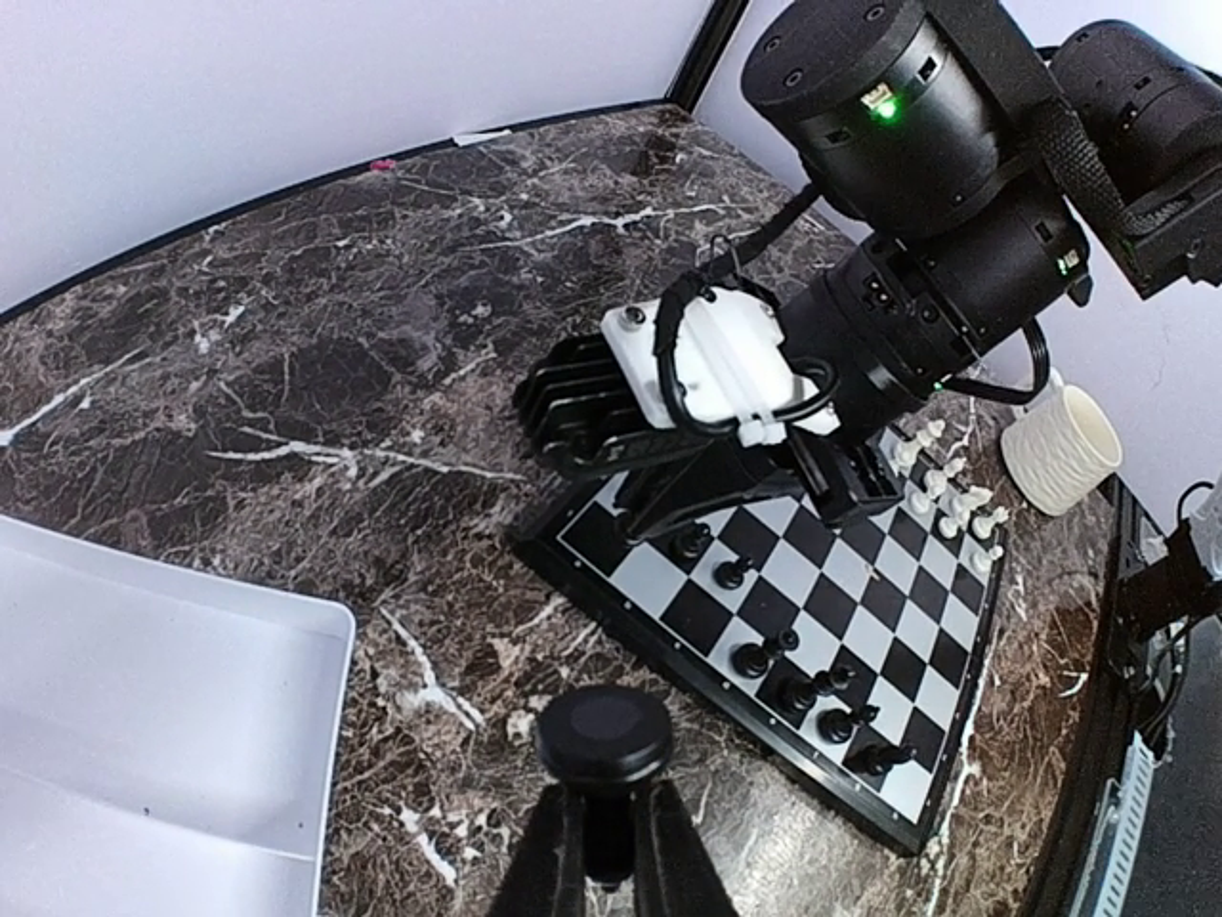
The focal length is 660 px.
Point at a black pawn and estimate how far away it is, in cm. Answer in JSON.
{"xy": [753, 660], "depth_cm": 30.7}
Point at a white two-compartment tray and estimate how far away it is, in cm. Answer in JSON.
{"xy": [172, 698], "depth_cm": 23.0}
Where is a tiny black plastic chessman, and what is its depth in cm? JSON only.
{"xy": [732, 572], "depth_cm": 33.3}
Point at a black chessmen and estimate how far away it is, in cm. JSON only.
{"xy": [875, 759], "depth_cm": 30.1}
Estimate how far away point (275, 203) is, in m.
0.408
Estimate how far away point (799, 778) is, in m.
0.300
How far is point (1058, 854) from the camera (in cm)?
32.1
